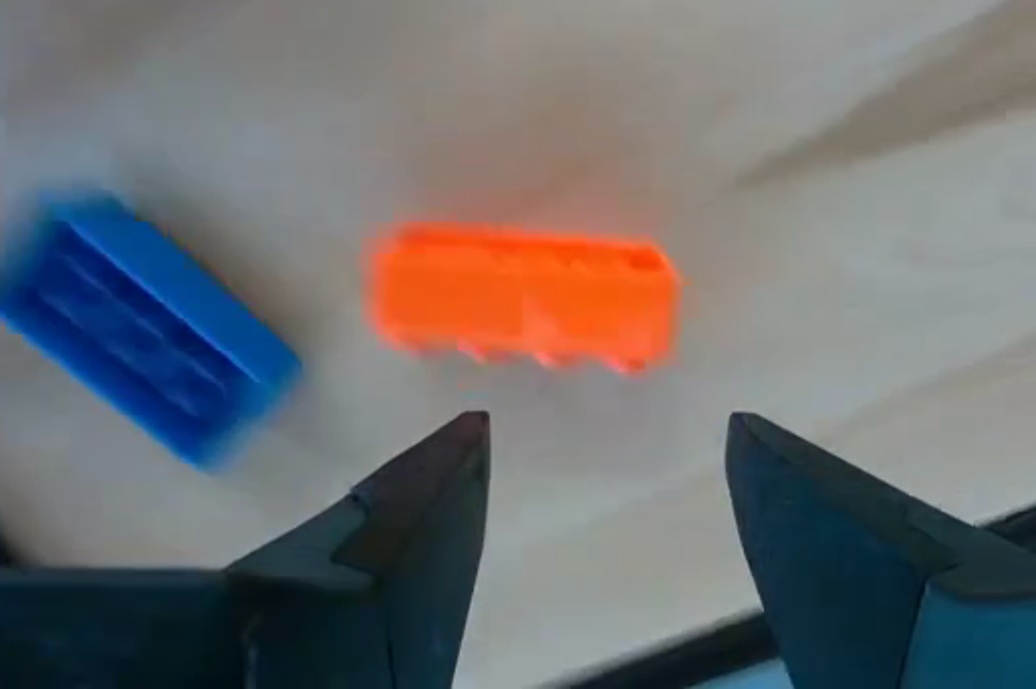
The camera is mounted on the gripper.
Q1. To wedge a folded napkin into the gap between the blue block @ (x=134, y=331) and the red block @ (x=525, y=297), which side of the red block @ (x=525, y=297) should it go against, from the camera's view: left or right?
A1. left

Q2. To help someone find the red block @ (x=525, y=297), should I tell them to look left of the blue block @ (x=134, y=331) in the image?
A2. no

